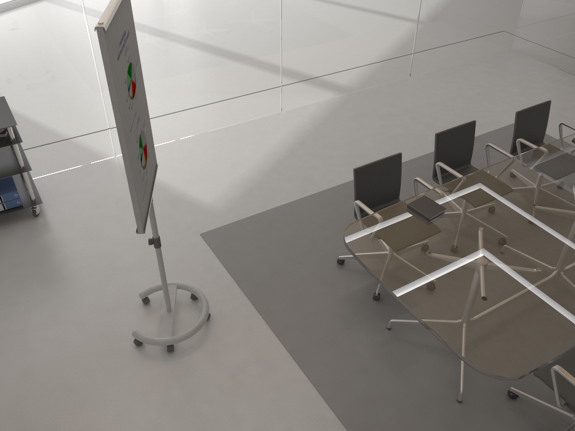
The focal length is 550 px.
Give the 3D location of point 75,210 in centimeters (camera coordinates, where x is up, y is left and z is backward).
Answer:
(4, 180, -471)

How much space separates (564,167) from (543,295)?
4.61 feet

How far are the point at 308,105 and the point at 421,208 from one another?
123 inches

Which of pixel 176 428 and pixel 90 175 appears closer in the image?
pixel 176 428

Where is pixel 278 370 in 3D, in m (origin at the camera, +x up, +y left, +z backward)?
(-0.96, 0.05, -3.42)

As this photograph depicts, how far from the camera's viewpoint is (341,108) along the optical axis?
6.24 m

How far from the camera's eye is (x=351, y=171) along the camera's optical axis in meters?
5.21

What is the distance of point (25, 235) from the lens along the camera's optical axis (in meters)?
4.44

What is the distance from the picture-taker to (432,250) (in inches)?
127

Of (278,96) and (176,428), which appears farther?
(278,96)

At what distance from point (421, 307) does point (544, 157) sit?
74.8 inches

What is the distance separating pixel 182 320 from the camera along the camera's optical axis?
3737 mm

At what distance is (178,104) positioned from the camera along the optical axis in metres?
5.45

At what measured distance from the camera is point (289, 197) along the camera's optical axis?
487 centimetres

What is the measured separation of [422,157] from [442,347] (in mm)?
2349

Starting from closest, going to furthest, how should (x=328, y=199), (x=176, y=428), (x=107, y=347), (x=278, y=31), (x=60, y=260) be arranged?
(x=176, y=428) → (x=107, y=347) → (x=60, y=260) → (x=328, y=199) → (x=278, y=31)

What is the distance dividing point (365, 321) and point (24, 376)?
217cm

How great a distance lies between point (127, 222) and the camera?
459 centimetres

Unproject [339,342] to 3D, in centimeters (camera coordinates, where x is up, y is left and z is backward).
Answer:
(-82, -34, -359)

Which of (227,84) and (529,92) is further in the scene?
(529,92)

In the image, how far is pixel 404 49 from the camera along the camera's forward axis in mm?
6651

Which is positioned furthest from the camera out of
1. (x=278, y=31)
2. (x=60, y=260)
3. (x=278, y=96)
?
(x=278, y=96)

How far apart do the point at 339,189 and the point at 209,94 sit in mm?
1710
